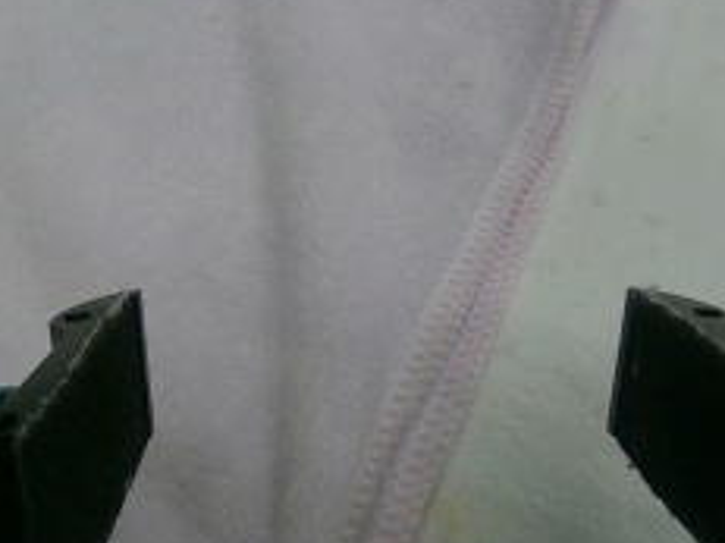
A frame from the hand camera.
Tell me if the spot at pixel (x=246, y=412) is farther away than the spot at pixel (x=48, y=255).
[A] Yes
[B] No
-> B
Tell me if the spot at pixel (x=211, y=381) is farther away than the spot at pixel (x=582, y=117).
[A] Yes
[B] No
-> B
Tell me if the spot at pixel (x=302, y=133) is farther away than the spot at pixel (x=114, y=17).
[A] No
[B] Yes
-> A
How much is the distance from the spot at pixel (x=582, y=117) to the spot at pixel (x=710, y=327)?
[A] 23 centimetres
[B] 6 centimetres
[C] 9 centimetres
[D] 14 centimetres
-> C
what depth is the spot at pixel (x=710, y=327) at
[A] 13 centimetres
[B] 3 centimetres
[C] 8 centimetres
[D] 5 centimetres
-> C
What's the 3D distance the spot at pixel (x=211, y=381) to the spot at pixel (x=302, y=133)?
[A] 7 centimetres
[B] 11 centimetres
-> A
